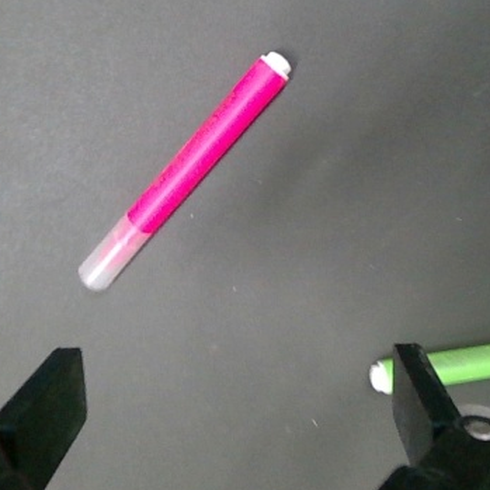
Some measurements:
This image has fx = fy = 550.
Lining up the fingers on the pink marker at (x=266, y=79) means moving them 0.006 m right and 0.098 m up.
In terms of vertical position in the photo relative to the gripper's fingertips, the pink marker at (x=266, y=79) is further up.
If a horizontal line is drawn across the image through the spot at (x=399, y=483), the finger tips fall above it.
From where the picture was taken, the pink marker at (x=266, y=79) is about 0.239 m away.
